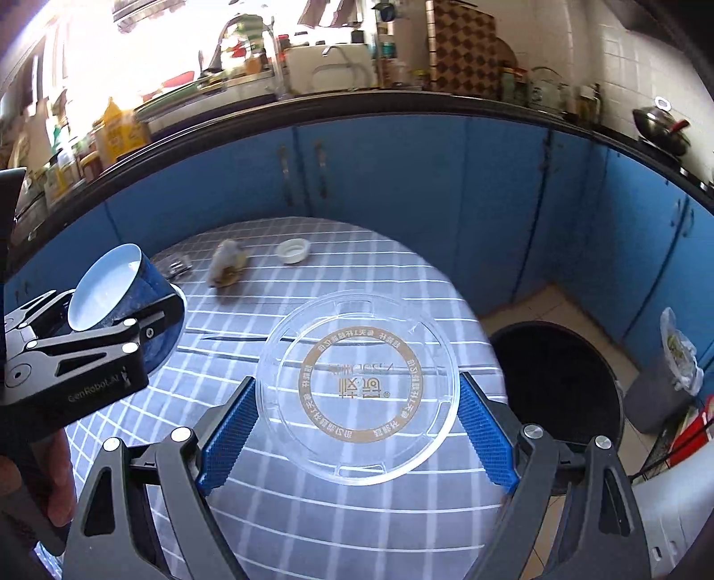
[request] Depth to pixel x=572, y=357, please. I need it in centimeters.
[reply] around 28.5 cm
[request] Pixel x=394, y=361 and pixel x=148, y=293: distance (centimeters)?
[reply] around 13.9 cm
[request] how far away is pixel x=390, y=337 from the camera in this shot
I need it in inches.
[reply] around 5.2 in
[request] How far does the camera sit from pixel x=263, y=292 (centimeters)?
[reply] around 28.1 cm
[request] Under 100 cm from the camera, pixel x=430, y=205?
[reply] yes
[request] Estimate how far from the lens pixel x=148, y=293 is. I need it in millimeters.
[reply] around 123 mm
